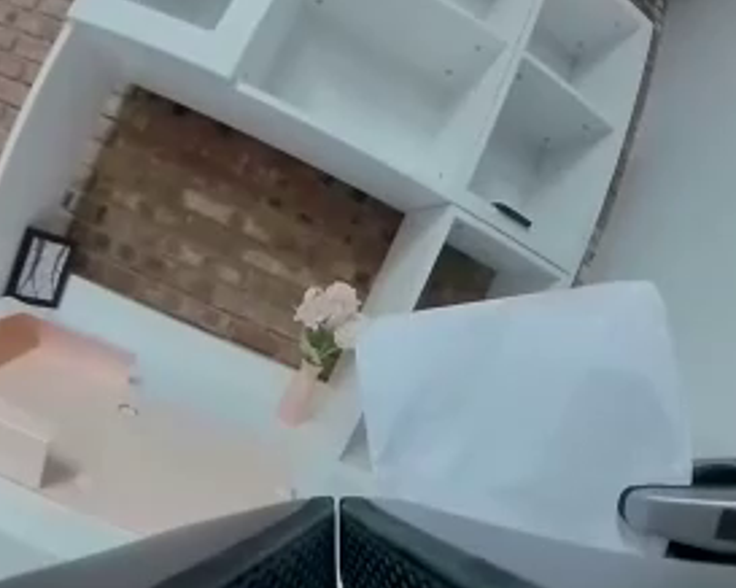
1. Find the distance between the spot at pixel x=397, y=6 and the camera.
694 mm
2. For this image, determine the depth of the paper @ x=521, y=395.
230 mm
